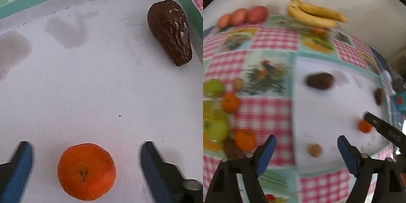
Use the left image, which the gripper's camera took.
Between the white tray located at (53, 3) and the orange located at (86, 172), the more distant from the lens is the white tray.
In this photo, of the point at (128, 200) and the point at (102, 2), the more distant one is the point at (102, 2).
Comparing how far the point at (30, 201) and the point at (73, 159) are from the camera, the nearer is the point at (73, 159).
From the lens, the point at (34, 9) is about 0.18 metres away.
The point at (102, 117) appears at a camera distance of 0.16 metres.
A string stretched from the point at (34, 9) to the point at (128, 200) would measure 0.19 metres.
